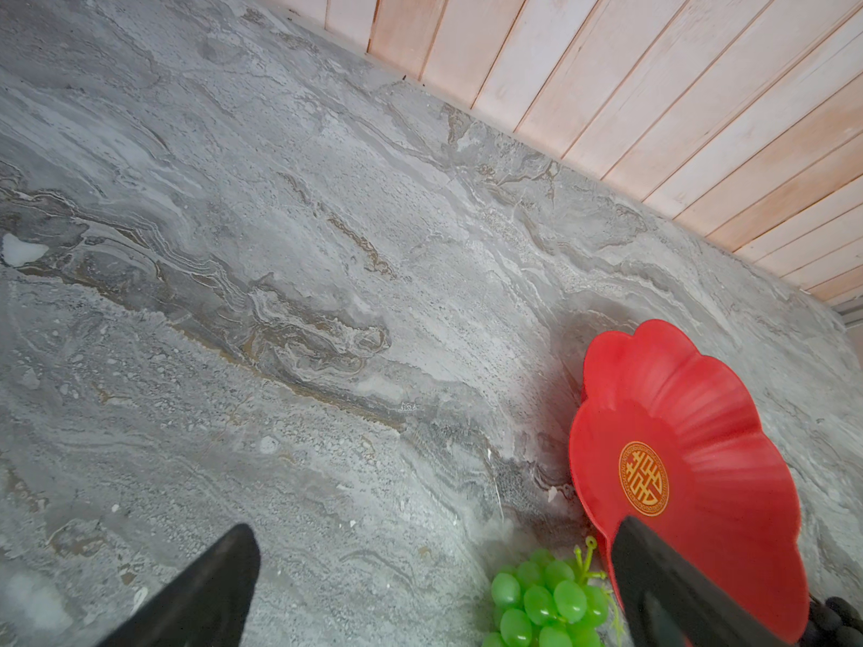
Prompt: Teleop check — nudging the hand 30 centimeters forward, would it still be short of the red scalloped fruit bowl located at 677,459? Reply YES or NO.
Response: NO

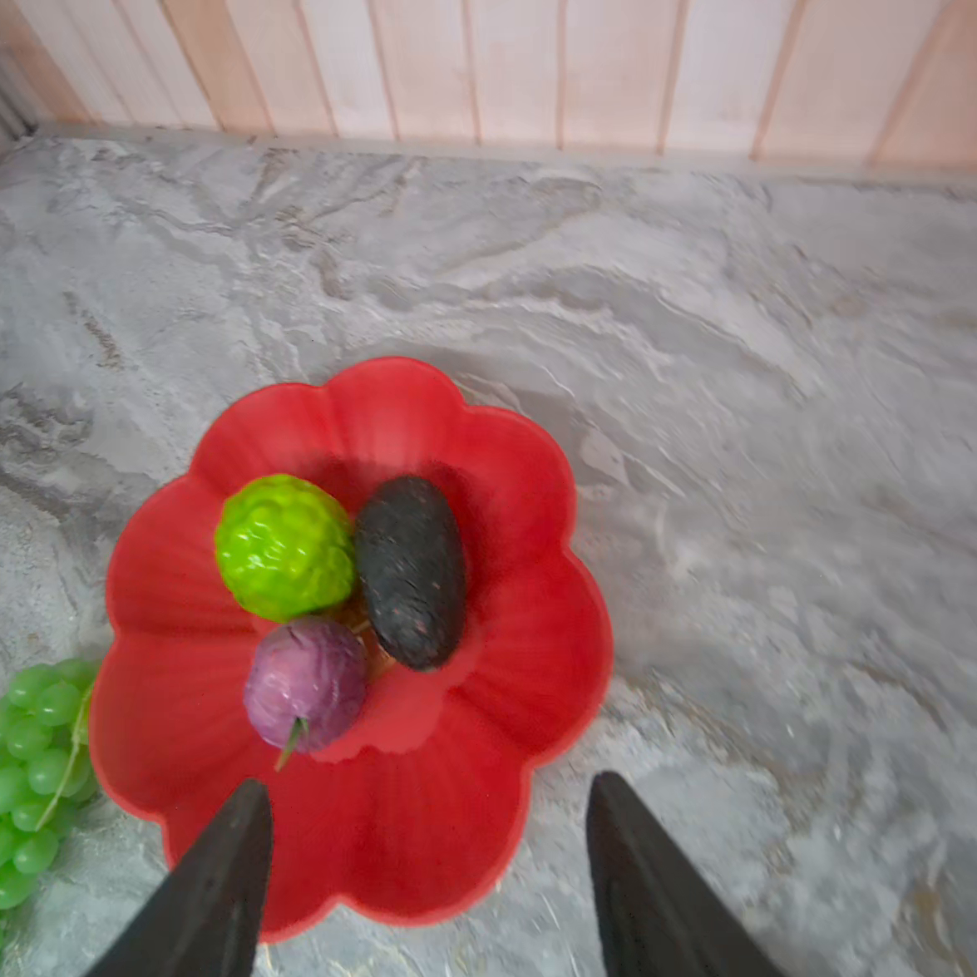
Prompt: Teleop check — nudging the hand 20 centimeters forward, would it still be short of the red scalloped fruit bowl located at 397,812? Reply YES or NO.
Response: NO

